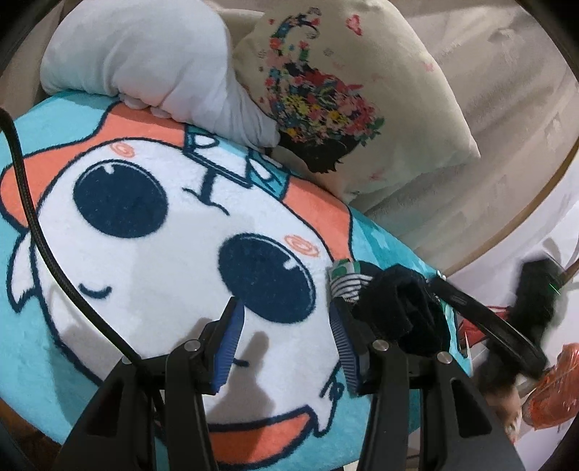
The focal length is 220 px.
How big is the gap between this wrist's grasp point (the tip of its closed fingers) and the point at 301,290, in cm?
10.0

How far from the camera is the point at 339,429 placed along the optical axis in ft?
0.485

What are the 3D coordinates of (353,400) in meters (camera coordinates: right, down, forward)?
(0.066, 0.159, 0.176)

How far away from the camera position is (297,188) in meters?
0.332

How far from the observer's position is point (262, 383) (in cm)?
14.6

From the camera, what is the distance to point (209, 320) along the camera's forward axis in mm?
153

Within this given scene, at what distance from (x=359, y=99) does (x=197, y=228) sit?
0.764ft

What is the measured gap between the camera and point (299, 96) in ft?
0.767

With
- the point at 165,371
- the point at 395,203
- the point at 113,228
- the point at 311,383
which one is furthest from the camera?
the point at 395,203

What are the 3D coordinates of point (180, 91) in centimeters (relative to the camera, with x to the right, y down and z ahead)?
(-13.4, -18.9, 20.5)

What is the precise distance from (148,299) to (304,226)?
0.211 metres

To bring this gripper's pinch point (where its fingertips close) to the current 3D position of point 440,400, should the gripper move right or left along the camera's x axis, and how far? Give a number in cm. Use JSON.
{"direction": "right", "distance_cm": 5.0}

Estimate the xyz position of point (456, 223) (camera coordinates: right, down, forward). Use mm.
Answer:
(456, -52, 473)

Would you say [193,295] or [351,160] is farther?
[351,160]

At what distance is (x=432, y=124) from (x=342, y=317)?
28.2 centimetres

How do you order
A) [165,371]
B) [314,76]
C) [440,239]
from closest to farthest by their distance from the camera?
[165,371] → [314,76] → [440,239]

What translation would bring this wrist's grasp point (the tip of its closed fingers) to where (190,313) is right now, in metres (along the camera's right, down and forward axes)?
(-0.072, 0.018, 0.016)

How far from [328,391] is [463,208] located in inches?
21.01

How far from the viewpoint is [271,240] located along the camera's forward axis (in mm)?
245

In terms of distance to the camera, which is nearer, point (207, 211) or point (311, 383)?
point (311, 383)

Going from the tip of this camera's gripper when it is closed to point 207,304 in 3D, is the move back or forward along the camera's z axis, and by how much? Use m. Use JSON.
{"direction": "forward", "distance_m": 0.030}

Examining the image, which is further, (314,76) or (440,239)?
(440,239)

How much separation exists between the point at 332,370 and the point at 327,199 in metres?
0.270

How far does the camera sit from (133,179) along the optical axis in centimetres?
17.5

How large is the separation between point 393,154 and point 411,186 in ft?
0.550

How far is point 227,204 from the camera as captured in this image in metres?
0.235

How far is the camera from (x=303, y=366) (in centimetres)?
17.4
